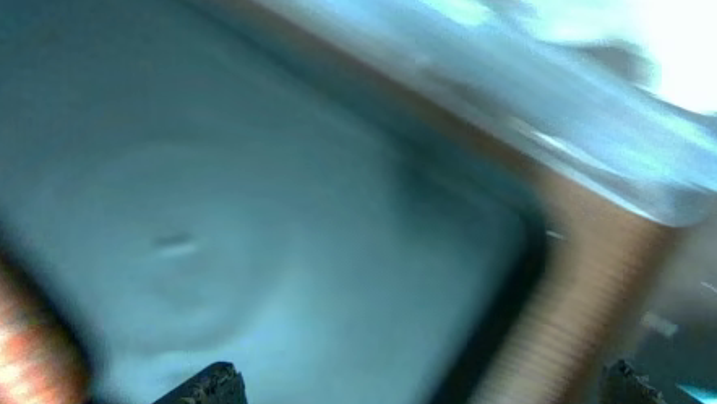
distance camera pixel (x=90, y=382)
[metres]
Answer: About 0.238m.
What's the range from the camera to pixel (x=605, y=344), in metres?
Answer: About 0.223m.
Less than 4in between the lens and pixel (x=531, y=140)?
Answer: No.
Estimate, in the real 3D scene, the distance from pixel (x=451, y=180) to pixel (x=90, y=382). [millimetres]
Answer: About 178mm.
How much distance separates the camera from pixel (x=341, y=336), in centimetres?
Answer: About 23.0cm.
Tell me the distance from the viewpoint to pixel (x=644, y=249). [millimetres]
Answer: About 221mm.
